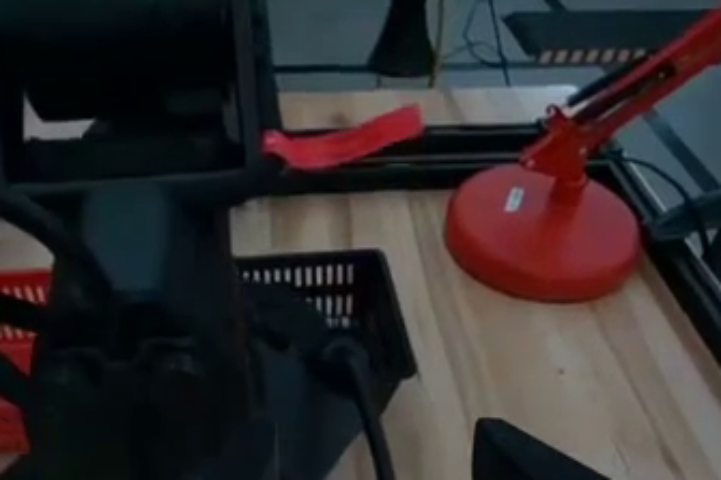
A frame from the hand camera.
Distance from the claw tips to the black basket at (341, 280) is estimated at 37 cm.
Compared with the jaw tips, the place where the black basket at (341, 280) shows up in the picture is higher.
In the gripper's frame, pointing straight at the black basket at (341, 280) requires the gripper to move down.
